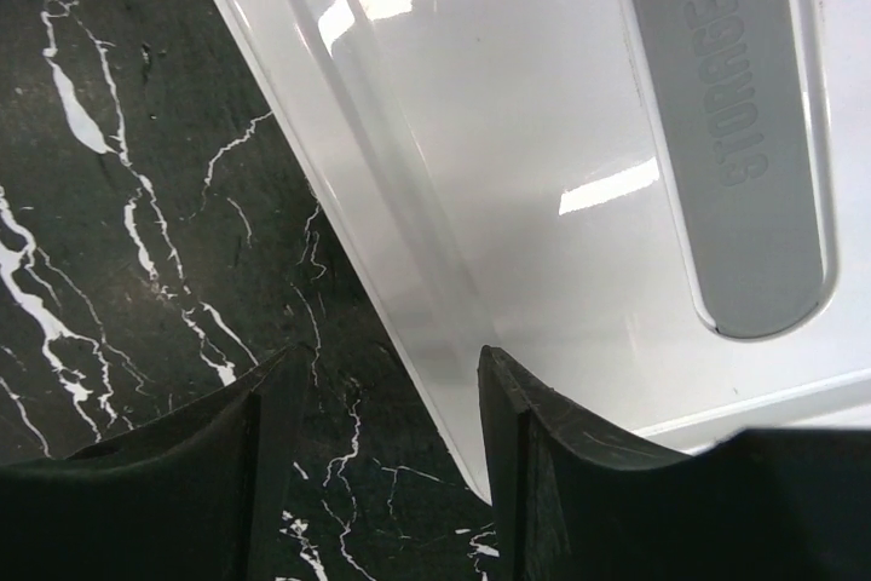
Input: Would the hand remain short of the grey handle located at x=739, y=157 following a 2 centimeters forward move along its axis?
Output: Yes
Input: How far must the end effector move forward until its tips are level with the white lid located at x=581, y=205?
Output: 0.033 meters in the pointing direction.
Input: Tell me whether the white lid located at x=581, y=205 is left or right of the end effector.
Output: That's right.
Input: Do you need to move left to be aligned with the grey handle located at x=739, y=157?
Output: No
